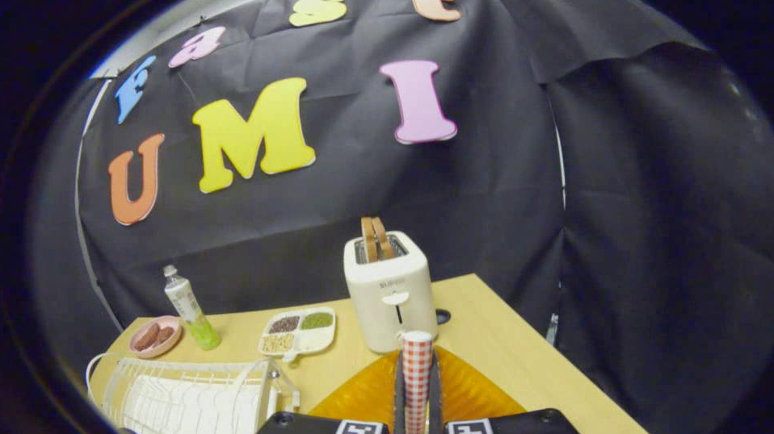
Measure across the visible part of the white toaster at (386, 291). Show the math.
True span: about 11.1 cm
Edges: (351, 299), (430, 283)
Span in the image = sqrt((430 - 351)^2 + (299 - 283)^2) = 81 px
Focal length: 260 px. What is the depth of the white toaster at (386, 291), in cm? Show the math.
Distance from the camera = focal length * true span / span in the image = 260 * 11.1 / 81 = 35.6 cm
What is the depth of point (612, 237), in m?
0.561
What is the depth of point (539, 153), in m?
0.670
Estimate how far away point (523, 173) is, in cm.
68.3
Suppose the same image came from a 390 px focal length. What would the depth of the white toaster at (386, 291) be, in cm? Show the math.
Distance from the camera = focal length * true span / span in the image = 390 * 11.1 / 81 = 53.4 cm
